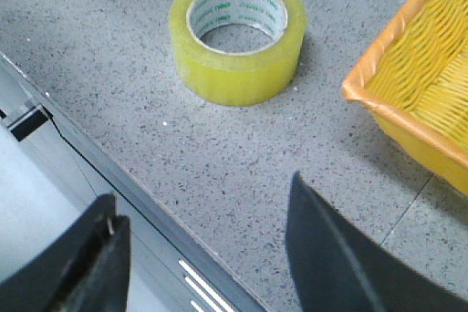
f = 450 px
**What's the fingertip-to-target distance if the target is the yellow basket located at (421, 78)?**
288 mm.

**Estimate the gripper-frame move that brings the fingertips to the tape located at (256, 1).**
Right: 48 mm / up: 14 mm / forward: 302 mm.

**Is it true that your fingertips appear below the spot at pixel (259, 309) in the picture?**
No.

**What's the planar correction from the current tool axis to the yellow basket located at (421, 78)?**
Right: 167 mm / down: 35 mm.

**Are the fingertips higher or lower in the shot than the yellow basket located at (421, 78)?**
Lower.

